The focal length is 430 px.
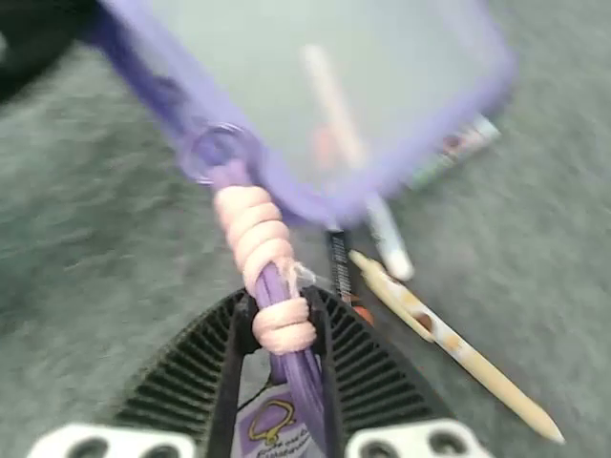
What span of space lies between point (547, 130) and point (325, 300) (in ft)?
0.737

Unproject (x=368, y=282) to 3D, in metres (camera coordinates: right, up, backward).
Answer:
(0.029, -0.028, -0.229)

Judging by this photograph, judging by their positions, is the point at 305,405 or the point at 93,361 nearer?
the point at 305,405

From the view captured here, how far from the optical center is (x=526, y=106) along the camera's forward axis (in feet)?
0.914

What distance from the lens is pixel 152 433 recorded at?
0.075 metres

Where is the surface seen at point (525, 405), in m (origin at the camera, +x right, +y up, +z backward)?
(0.107, -0.089, -0.220)

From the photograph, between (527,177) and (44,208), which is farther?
(527,177)

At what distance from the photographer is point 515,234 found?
9.95 inches

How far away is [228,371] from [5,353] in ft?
0.521

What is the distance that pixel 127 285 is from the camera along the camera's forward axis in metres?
0.212

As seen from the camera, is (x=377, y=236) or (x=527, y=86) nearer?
(x=377, y=236)

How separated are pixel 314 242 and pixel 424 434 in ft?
0.529

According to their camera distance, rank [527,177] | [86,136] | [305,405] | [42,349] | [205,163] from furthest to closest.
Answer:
[527,177]
[86,136]
[42,349]
[205,163]
[305,405]

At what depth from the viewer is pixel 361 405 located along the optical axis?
0.282ft

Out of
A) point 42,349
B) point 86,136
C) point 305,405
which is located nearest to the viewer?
point 305,405

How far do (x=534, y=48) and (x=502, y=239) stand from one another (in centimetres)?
14.1

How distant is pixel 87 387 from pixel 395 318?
15.2 cm

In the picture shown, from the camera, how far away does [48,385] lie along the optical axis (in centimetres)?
19.6

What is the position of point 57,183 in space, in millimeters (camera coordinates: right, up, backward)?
(-131, 23, -220)

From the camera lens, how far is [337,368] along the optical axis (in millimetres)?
97

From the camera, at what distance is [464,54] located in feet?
0.925

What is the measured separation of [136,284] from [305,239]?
0.288ft

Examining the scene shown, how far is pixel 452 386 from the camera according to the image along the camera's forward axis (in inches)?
8.80
